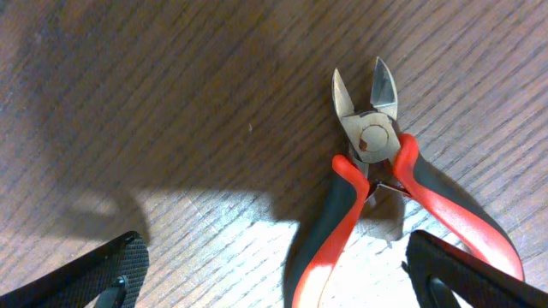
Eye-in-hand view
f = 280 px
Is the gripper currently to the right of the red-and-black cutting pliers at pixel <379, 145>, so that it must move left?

No.

